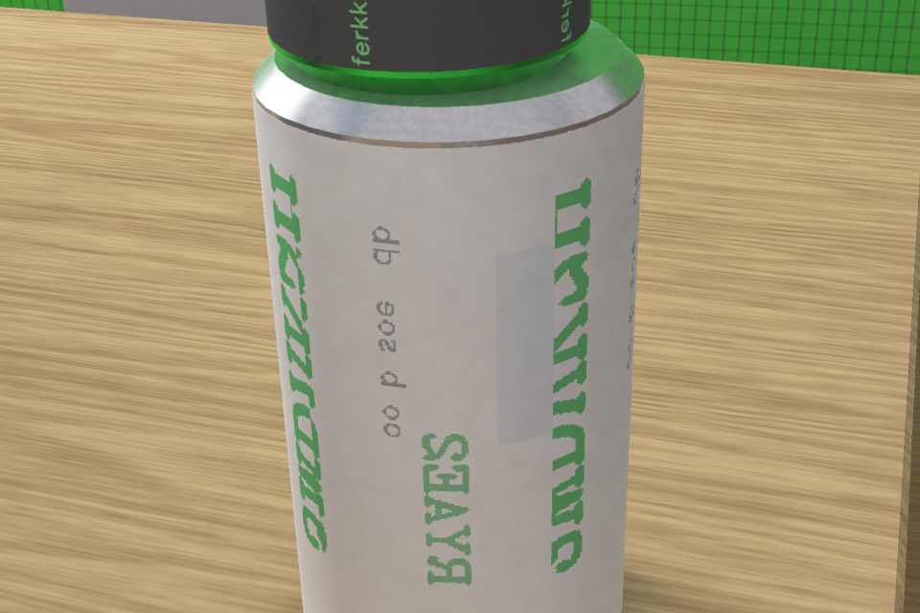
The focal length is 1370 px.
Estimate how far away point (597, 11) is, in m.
2.98
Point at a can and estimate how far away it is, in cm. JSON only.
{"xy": [456, 333], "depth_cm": 21.8}
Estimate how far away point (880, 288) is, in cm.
41.0
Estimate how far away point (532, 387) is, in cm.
22.6
